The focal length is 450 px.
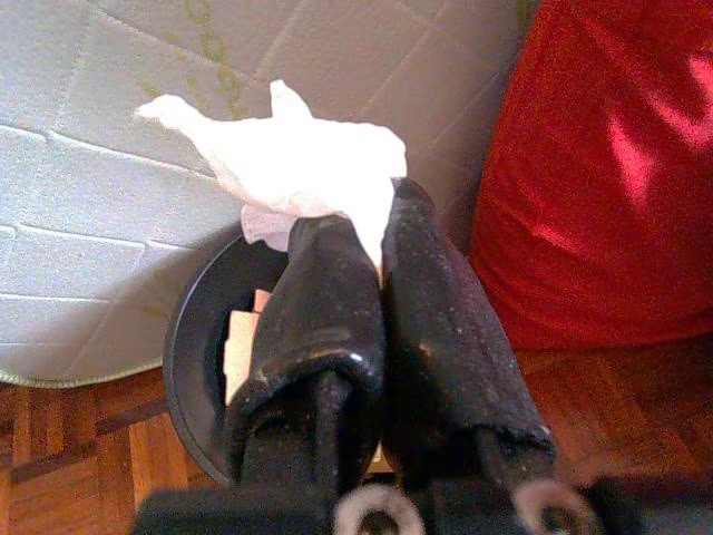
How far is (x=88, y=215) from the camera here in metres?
0.392

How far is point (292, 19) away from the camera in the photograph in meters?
0.307

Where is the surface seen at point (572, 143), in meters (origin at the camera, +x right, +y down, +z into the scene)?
(0.160, -0.091, 0.343)

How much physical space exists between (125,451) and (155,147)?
1.727 feet

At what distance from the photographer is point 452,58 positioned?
0.385m

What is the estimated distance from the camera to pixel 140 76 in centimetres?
30.3

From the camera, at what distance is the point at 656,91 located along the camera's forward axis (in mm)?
287

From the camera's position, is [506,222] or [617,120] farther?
[506,222]

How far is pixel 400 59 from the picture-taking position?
0.367m

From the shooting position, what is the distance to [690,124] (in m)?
0.310

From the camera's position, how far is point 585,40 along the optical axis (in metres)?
0.278

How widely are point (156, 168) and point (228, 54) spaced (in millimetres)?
119

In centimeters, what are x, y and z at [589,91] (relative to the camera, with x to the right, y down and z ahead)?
(15.3, -11.4, 30.2)

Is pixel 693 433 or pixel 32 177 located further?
pixel 693 433

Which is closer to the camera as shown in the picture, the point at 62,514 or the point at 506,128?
the point at 506,128

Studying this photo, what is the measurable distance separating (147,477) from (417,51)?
66.4 centimetres

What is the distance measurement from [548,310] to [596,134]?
28.1 centimetres
